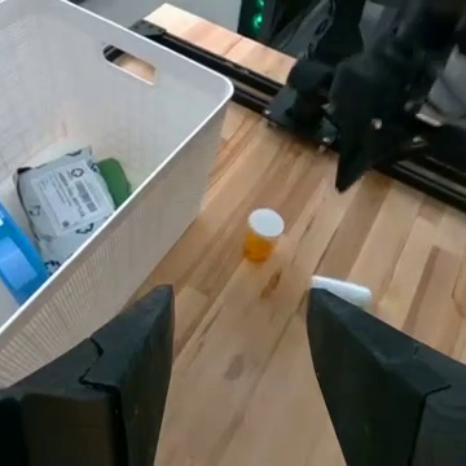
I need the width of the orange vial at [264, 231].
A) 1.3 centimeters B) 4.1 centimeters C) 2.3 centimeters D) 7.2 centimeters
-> B
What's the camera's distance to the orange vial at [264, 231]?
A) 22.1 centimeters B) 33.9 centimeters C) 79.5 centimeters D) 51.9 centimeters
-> D
